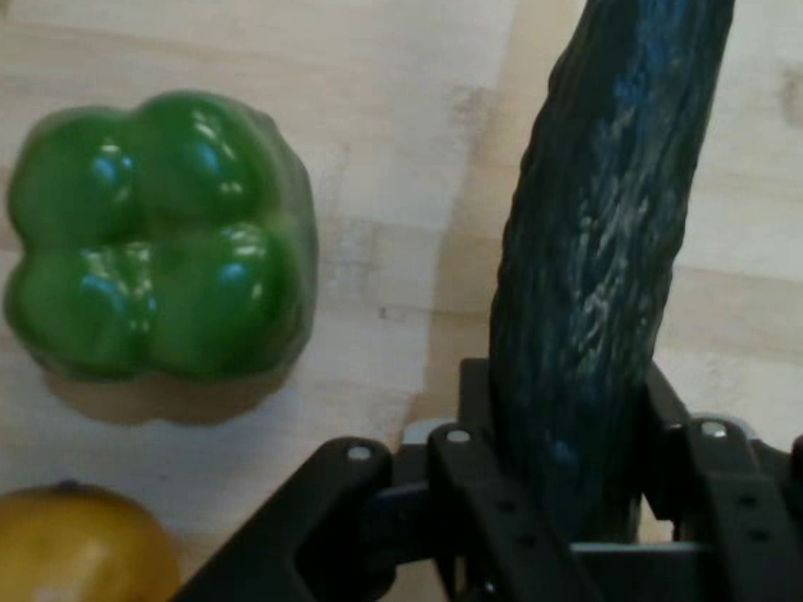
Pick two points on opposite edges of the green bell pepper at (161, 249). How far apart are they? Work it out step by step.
Real size ≈ 5.6 cm
Edges: (160, 370), (163, 93)
Apparent size = √((163 - 160)² + (370 - 93)²) = 277 px
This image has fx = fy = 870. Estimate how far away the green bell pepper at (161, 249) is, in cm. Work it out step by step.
Depth = focal length · real size / apparent size = 870 · 5.6 / 277 = 17.6 cm
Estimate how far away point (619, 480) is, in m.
0.154
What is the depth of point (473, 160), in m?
0.258
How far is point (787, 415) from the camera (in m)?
0.239
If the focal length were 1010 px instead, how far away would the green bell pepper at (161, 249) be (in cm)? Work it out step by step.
Depth = focal length · real size / apparent size = 1010 · 5.6 / 277 = 20.4 cm
